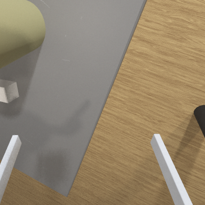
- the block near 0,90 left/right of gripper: left
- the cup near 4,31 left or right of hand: left
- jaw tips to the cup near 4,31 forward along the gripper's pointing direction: 7.6 centimetres
